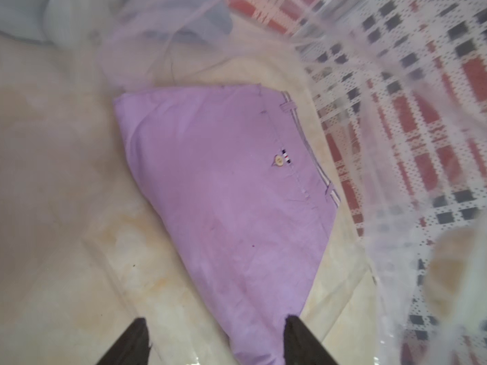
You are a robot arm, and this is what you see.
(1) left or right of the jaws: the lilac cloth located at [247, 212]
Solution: Right
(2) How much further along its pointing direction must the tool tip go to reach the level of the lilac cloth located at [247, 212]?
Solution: 0.159 m
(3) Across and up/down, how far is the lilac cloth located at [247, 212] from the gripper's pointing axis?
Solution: Right 0.035 m, then down 0.041 m
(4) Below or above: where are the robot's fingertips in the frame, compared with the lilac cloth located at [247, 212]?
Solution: Below
